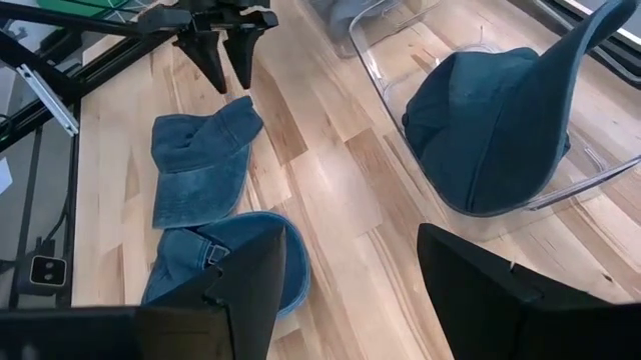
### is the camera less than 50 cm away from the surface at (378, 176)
yes

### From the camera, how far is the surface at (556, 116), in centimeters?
Estimated at 17.7 cm.

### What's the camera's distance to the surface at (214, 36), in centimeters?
Approximately 39.1 cm.

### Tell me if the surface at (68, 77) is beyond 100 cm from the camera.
no

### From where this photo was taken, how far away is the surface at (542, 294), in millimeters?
Depth: 60 mm.

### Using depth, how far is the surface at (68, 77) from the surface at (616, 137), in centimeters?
It comes to 91.0 cm.

